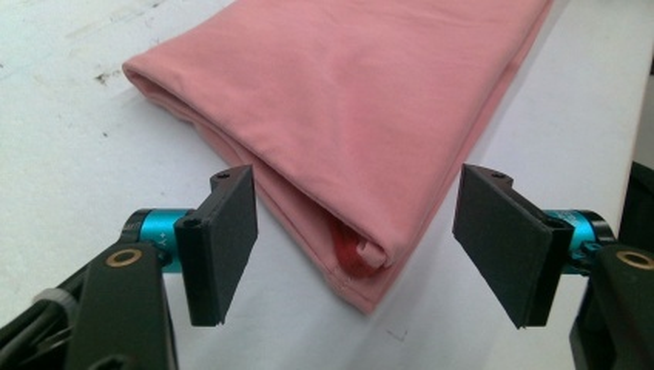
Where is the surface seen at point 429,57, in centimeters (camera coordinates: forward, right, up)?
(19.5, 6.0, 7.4)

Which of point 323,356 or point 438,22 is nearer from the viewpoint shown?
point 323,356

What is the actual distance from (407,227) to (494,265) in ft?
0.141

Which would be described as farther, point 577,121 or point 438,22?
point 438,22

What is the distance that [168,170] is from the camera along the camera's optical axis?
15.5cm

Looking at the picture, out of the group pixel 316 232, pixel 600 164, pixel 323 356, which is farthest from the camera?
pixel 600 164

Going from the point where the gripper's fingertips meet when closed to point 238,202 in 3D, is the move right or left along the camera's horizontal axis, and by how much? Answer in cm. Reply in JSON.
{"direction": "left", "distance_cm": 3.4}

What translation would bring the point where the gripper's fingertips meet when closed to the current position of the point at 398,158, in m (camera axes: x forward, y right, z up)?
(0.033, 0.021, 0.014)

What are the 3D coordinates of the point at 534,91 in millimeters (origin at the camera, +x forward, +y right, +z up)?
(200, 125, 56)

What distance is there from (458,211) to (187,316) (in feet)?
0.334

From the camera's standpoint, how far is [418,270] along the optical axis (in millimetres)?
136

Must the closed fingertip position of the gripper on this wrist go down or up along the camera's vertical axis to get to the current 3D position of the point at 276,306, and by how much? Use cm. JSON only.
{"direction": "down", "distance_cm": 4.3}

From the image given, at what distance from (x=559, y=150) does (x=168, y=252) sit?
190 millimetres

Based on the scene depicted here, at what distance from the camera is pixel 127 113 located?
0.566ft

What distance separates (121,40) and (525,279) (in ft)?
0.794

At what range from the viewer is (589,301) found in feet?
0.222

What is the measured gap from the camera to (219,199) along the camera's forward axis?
0.081 meters

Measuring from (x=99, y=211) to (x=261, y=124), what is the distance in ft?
0.257

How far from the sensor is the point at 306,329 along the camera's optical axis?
12.1cm

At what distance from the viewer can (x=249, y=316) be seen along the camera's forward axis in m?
0.123

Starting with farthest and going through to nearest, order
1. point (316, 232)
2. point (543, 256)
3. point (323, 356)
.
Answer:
point (316, 232), point (323, 356), point (543, 256)

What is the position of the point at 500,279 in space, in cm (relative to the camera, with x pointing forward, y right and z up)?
(8.3, 4.3, -2.4)

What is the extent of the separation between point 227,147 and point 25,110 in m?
0.111

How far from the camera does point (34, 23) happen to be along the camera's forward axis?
0.208 meters

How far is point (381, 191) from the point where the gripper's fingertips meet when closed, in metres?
0.025

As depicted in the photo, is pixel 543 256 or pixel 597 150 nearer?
pixel 543 256

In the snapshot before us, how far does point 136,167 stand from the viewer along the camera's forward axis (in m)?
0.155
